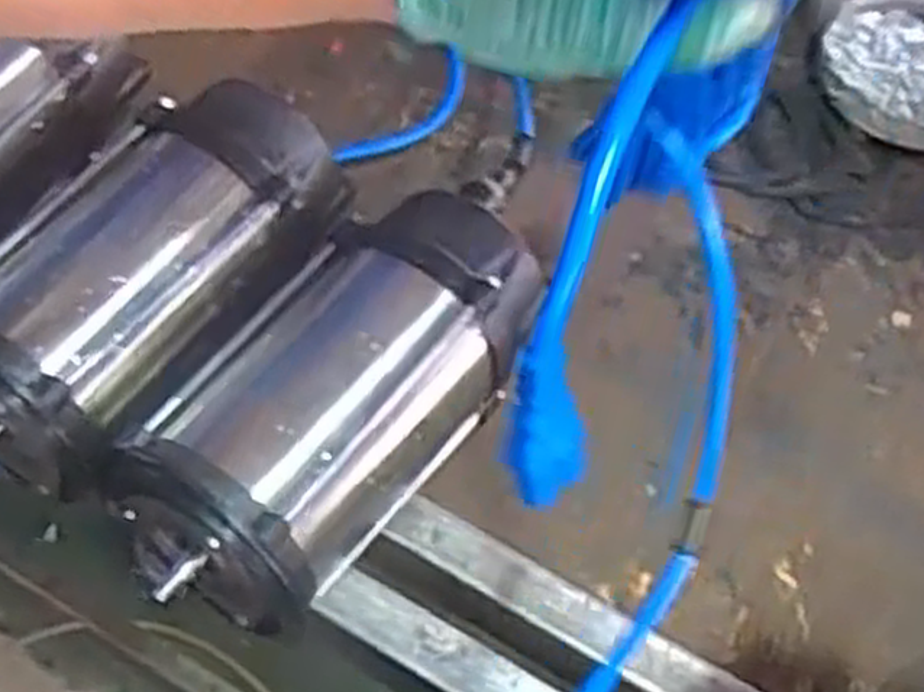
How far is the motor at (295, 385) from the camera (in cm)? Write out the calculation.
Opposite edges: (149, 593), (523, 244)
Real span ≈ 28.7 cm
Span in the image = √((523 − 149)² + (593 − 244)²) = 512 px
Focal length ≈ 1130 px
Distance from the camera = focal length × real span ÷ span in the image = 1130 × 28.7 ÷ 512 = 63.3 cm
